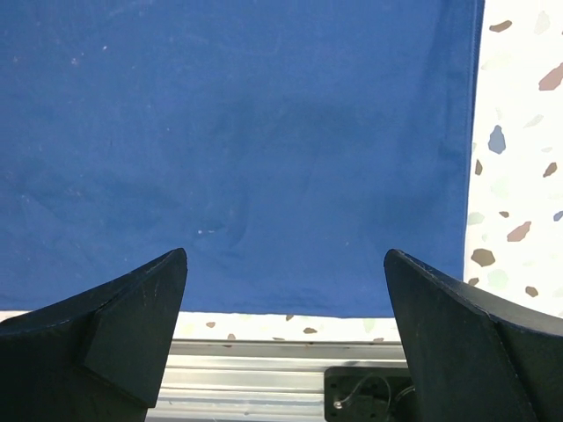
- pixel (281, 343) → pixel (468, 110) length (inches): 10.4
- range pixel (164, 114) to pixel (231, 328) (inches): 8.2
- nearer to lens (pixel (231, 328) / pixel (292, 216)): pixel (292, 216)
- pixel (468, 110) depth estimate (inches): 9.5
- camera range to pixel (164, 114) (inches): 10.4
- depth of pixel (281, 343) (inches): 13.6
